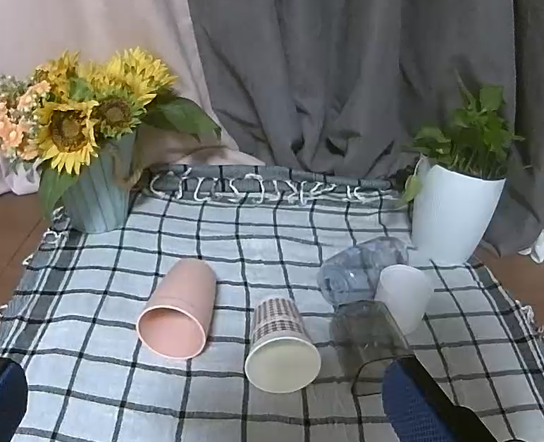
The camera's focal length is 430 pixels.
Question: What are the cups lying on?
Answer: A white and black checked tablecloth

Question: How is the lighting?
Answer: Soft and fairly even

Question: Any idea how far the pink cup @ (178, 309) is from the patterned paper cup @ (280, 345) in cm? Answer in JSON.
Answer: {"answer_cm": 10.6}

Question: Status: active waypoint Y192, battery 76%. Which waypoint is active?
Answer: The active waypoint is Y192.

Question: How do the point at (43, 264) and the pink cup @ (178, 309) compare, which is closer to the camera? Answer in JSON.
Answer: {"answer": "pink cup @ (178, 309)"}

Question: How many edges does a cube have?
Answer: Twelve edges

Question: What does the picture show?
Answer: Several cups lie on their sides on a checked cloth, with sunflowers in a vase, a potted green plant and curtains behind them.

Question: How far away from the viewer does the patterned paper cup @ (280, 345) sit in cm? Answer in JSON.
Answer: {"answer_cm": 40.3}

